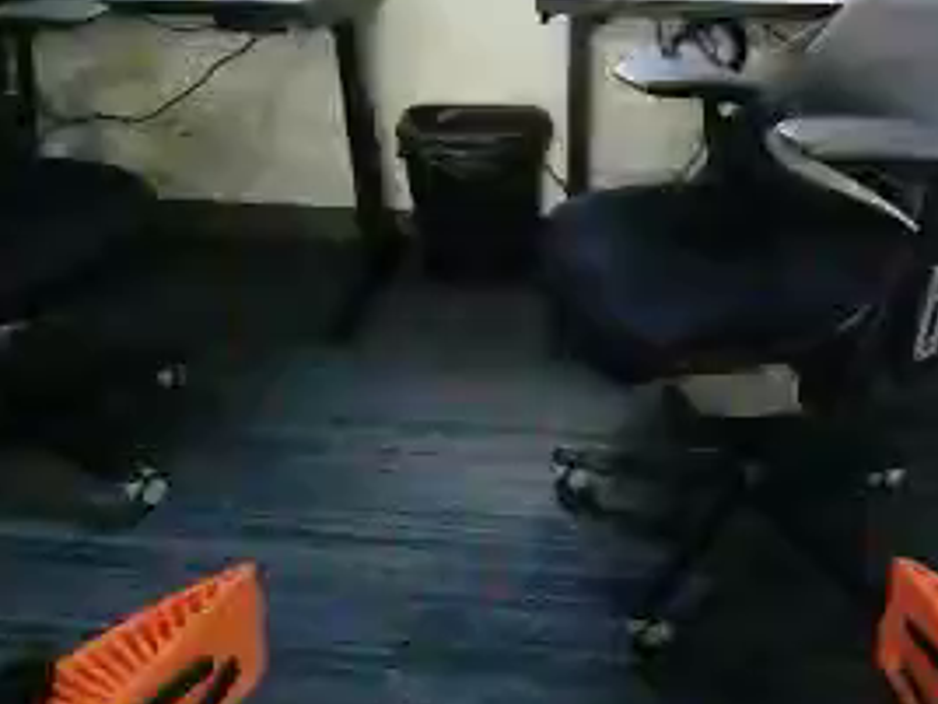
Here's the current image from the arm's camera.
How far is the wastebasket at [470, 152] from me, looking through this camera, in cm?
The camera is 205.8 centimetres from the wastebasket at [470, 152].
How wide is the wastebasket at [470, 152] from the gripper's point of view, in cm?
About 32.3 centimetres.
